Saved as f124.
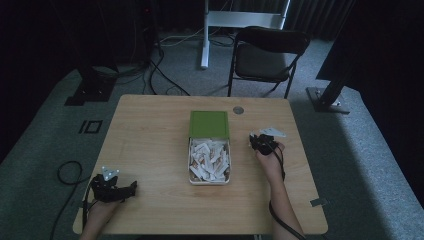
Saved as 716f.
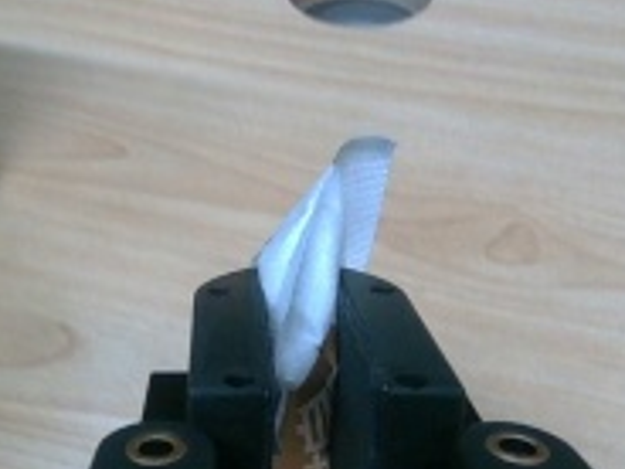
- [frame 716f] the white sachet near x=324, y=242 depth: 0.11 metres.
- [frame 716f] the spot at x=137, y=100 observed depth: 0.22 metres.
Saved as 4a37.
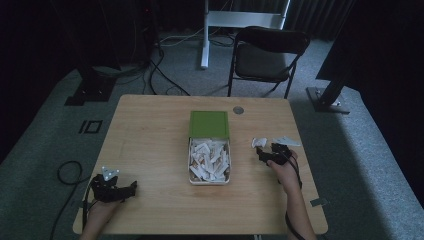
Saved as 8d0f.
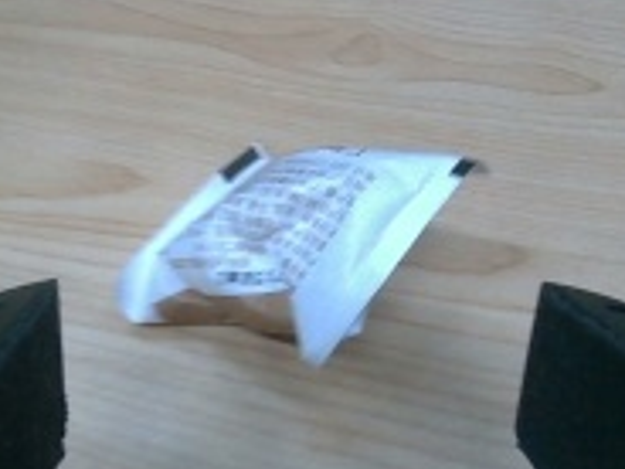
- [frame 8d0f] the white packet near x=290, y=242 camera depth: 0.13 metres.
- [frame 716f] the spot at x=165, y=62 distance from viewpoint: 0.24 metres.
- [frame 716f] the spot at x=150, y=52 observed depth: 0.24 metres.
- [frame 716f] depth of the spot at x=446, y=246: 0.19 metres.
